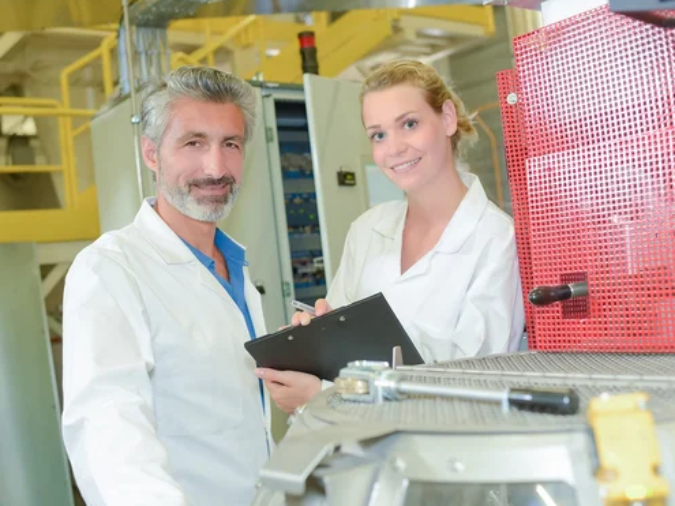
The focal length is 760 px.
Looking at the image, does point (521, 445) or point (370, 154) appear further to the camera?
point (370, 154)

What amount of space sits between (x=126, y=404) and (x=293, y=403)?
1.21 feet

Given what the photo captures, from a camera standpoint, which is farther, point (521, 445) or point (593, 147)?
point (593, 147)

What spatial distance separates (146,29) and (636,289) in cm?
291

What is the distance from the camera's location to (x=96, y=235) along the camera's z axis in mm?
4548

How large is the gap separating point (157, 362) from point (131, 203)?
2137 millimetres

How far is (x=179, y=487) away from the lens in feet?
3.50

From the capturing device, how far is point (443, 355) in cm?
170

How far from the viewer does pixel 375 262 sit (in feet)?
6.28

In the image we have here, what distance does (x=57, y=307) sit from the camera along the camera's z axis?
584cm

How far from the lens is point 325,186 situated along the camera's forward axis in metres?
3.31

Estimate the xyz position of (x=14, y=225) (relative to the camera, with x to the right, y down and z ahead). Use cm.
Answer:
(-188, -16, 445)

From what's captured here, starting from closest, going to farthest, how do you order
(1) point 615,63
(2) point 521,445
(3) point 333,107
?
(2) point 521,445
(1) point 615,63
(3) point 333,107

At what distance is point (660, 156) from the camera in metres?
1.01

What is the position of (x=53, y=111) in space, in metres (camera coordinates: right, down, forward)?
(-1.59, -0.79, 4.28)

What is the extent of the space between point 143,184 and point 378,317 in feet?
6.94

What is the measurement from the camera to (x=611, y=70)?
42.2 inches

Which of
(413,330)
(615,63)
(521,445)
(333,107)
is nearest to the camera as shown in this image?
(521,445)

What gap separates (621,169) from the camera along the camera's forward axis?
3.48ft

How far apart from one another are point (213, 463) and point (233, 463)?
0.04m

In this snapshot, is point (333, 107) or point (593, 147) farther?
point (333, 107)

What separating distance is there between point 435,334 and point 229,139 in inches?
25.0

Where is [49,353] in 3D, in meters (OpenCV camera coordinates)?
(-1.32, 0.46, 3.52)
